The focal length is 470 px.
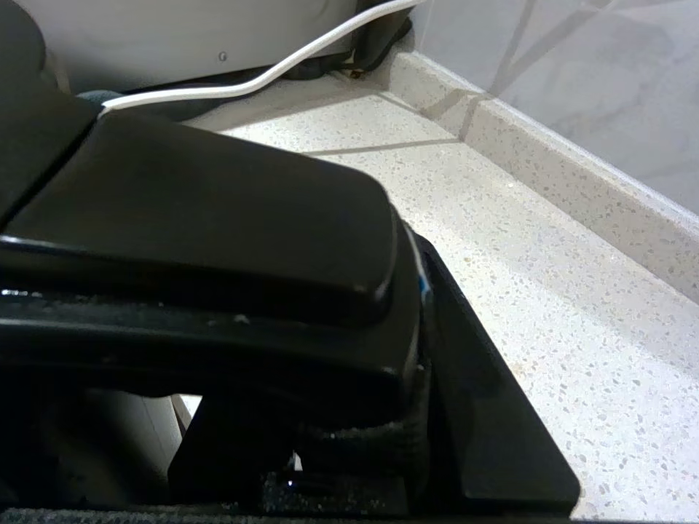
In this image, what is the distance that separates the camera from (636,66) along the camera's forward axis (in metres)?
0.339

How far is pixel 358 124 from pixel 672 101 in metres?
0.242

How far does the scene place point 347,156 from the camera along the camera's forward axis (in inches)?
16.23

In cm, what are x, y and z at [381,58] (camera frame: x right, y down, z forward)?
(3.2, -20.8, 48.4)

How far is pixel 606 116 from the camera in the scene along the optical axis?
14.47 inches

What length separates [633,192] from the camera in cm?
36.1

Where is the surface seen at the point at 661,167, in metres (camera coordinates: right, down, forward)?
(0.223, -0.068, 0.352)

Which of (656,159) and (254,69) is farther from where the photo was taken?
(254,69)

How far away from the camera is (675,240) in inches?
13.65

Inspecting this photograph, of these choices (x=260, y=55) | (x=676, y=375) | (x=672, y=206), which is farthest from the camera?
(x=260, y=55)

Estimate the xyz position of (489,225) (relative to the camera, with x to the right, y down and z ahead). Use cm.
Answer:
(10.9, -2.8, 37.7)

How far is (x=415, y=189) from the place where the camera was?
395 millimetres

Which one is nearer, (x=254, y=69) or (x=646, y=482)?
(x=646, y=482)

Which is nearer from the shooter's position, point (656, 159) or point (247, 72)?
point (656, 159)

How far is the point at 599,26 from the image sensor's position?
344 millimetres

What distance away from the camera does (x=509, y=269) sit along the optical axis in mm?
344

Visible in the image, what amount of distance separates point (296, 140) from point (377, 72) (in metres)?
0.153

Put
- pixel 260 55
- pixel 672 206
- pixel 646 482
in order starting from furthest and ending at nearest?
1. pixel 260 55
2. pixel 672 206
3. pixel 646 482

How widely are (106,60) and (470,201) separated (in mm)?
304

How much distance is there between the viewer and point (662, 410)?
277 millimetres

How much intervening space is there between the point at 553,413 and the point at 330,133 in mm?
291

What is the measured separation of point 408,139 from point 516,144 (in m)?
0.095

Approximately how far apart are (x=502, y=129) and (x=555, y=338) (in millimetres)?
204
